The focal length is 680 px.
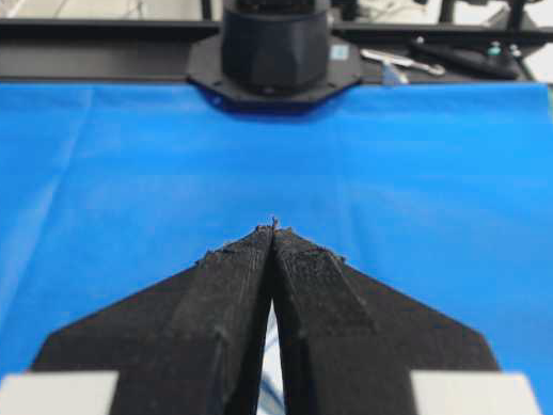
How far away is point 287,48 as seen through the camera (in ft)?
2.43

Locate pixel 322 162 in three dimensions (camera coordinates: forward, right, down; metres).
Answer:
(0.683, 0.046, -0.045)

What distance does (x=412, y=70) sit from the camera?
0.87 m

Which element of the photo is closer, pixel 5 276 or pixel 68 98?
pixel 5 276

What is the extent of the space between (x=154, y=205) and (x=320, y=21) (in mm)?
290

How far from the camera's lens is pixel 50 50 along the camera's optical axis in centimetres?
91.1

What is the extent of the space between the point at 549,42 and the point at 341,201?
1.610 ft

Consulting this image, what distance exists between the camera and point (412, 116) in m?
0.76

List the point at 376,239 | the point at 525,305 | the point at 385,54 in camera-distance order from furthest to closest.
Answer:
the point at 385,54
the point at 376,239
the point at 525,305

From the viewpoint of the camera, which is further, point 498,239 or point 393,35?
point 393,35

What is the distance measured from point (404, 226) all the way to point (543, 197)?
5.73 inches

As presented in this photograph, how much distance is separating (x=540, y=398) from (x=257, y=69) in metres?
0.46

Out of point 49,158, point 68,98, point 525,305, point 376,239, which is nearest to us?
point 525,305

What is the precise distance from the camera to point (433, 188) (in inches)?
25.53

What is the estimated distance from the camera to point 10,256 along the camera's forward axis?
55.0cm

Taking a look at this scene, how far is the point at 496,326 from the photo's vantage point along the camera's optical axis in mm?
493

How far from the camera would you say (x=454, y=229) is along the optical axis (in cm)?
59.3

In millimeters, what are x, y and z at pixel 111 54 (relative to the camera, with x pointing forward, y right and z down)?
(901, -219, -203)

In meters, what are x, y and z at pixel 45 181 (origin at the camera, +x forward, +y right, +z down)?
(0.646, -0.221, -0.025)

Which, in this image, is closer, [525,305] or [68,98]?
[525,305]

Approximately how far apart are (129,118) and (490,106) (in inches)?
15.89

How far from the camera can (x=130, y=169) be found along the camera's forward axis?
0.67 metres

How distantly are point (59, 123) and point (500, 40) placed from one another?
1.946ft
